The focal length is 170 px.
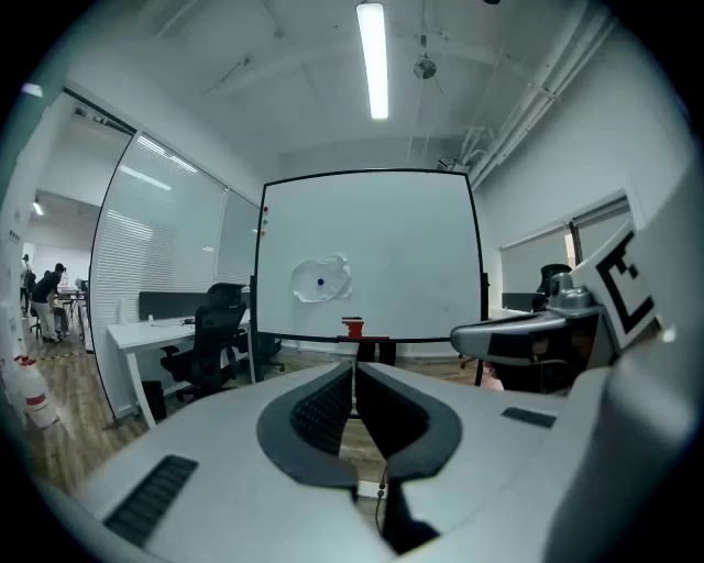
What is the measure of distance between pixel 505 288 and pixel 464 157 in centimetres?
234.9

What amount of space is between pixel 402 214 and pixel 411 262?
0.244m

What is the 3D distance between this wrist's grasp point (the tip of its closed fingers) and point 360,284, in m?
0.671

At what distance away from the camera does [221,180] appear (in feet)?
5.177

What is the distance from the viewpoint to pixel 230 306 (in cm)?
102.9

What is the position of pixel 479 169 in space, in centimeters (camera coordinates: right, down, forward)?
(214.1, -188.5, 207.2)

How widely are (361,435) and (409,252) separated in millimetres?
1301

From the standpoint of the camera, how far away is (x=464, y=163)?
2206mm

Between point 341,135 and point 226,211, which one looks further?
point 341,135

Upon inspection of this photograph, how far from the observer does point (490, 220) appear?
242.6 cm

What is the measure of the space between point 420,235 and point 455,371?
6.899 ft

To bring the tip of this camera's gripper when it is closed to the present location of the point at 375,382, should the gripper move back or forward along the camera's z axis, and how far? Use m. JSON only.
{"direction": "back", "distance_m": 0.024}

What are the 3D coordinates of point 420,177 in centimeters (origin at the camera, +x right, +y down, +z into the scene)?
(37.3, -56.5, 77.6)

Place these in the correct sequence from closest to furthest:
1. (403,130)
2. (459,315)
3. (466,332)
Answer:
1. (466,332)
2. (459,315)
3. (403,130)

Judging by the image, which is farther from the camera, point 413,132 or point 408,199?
point 413,132

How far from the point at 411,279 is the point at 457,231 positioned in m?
0.353

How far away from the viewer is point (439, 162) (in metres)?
2.322

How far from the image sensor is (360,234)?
31.19 inches

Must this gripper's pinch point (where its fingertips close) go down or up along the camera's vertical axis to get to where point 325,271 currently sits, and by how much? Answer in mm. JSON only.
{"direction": "up", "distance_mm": 105}

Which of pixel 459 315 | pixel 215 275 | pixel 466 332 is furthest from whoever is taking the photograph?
pixel 215 275

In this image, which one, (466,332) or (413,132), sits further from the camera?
(413,132)

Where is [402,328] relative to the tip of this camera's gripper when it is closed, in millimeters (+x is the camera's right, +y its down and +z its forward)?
(228, 167, 638)

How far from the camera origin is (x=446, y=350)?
238.5 centimetres

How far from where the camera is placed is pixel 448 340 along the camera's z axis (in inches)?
28.25

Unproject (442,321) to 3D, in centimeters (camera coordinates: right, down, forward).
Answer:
(43.7, 19.3, 72.8)

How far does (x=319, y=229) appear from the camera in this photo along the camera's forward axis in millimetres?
817

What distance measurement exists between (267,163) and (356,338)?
335.4 cm
